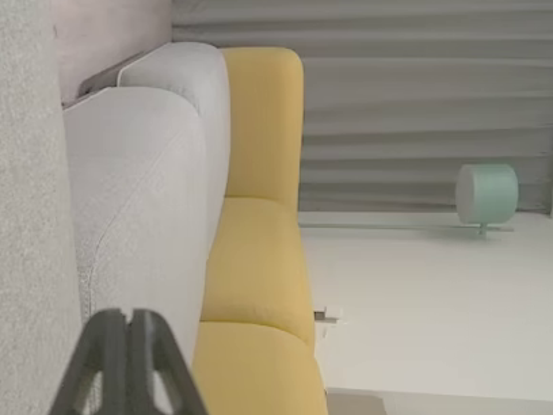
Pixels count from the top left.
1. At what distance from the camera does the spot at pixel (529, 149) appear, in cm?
367.1 cm.
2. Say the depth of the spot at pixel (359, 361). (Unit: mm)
2213 mm.
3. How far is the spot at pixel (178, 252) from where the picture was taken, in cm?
103.9 cm.
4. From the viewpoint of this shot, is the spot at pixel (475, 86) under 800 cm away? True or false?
True.
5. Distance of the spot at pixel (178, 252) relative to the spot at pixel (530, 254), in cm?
254.1 cm.
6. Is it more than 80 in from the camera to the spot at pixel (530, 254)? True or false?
True.
